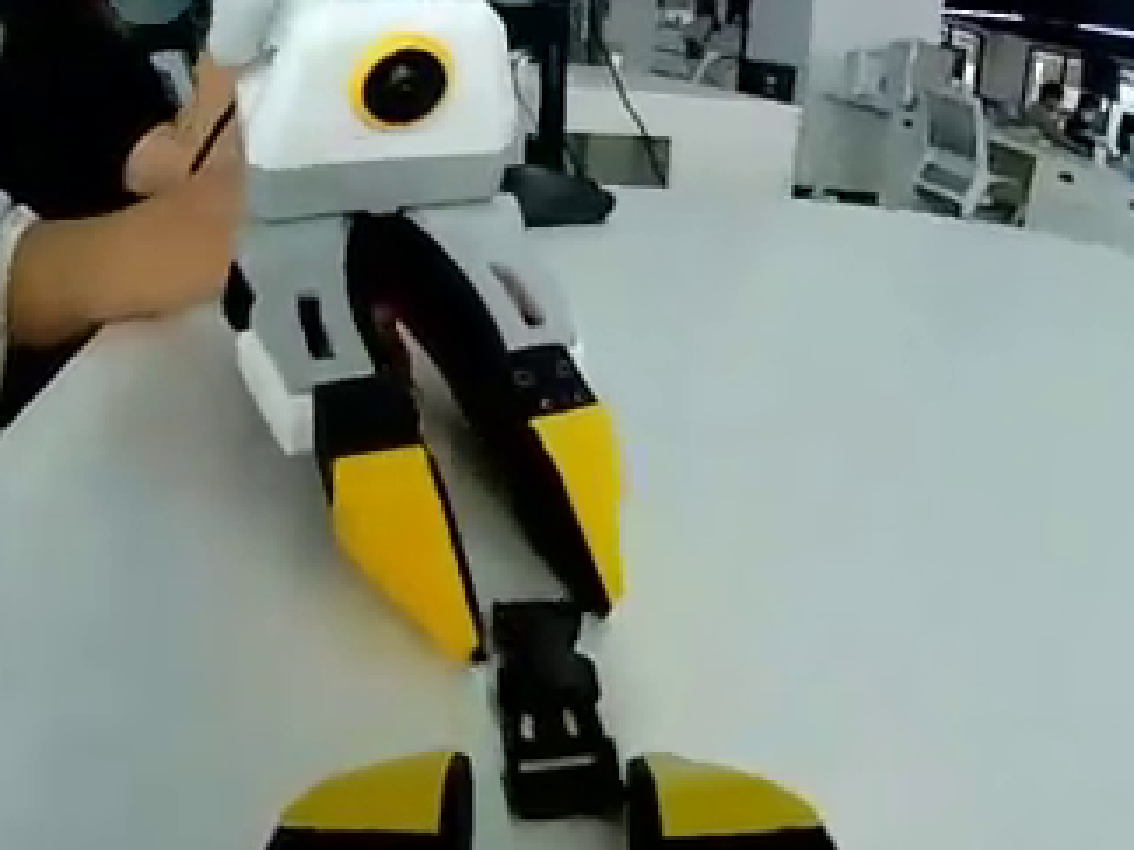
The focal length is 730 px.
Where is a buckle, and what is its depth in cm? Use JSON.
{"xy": [554, 708], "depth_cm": 13.7}
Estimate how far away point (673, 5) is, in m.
4.458
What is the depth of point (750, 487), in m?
0.222
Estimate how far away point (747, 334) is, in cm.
33.2
